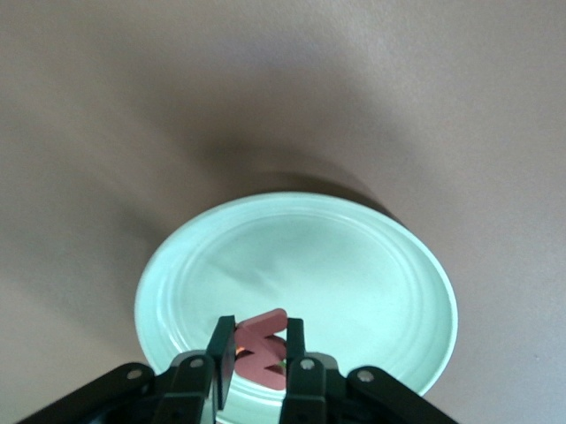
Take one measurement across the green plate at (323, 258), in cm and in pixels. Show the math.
Physical span ≈ 18.0 cm
Opposite edges: (143, 276), (455, 301)
Span in the image = √((455 − 143)² + (301 − 276)²) = 313 px
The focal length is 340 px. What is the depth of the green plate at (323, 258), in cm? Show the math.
Distance from the camera = focal length × physical span ÷ span in the image = 340 × 18.0 ÷ 313 = 19.6 cm
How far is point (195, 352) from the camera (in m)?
0.131
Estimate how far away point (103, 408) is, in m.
0.095
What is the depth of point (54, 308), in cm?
24.7
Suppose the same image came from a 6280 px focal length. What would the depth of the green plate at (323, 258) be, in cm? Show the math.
Distance from the camera = focal length × physical span ÷ span in the image = 6280 × 18.0 ÷ 313 = 361.2 cm
